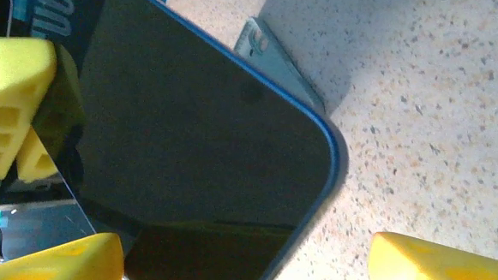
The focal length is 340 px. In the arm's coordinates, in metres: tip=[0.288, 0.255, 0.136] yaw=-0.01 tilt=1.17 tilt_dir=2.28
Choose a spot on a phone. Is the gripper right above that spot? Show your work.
Phone: at (196, 148)
Spot straight below the gripper: (245, 250)
Offset right in the picture: about 0.007 m, after correcting for the viewing angle (in raw pixels, the point is left of the landing spot)
Offset up in the picture: about 0.026 m
Picture right, in the arm's axes = (cos(yaw), sin(yaw)) = (cos(-0.01), sin(-0.01)) = (1.000, -0.010)
Picture up, in the arm's axes = (-sin(yaw), cos(yaw)) = (0.010, 1.000)
Move = offset right * picture right + offset up * picture up = 0.007 * (1.000, -0.010) + 0.026 * (0.010, 1.000) = (0.007, 0.026) m
Target = tip + move = (0.288, 0.255) + (0.007, 0.026) = (0.295, 0.281) m
Distance to move = sqrt(0.007^2 + 0.026^2) = 0.027 m
Lined up (within 0.02 m)? 0.027 >= 0.02, so no
